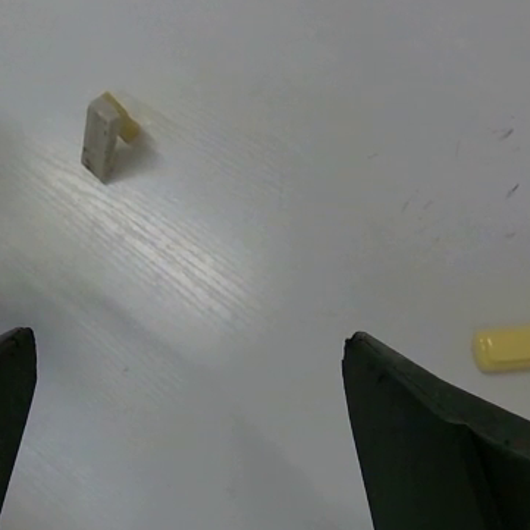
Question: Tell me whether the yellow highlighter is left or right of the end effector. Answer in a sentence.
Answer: It's right for the yellow highlighter.

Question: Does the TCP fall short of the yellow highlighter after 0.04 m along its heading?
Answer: yes

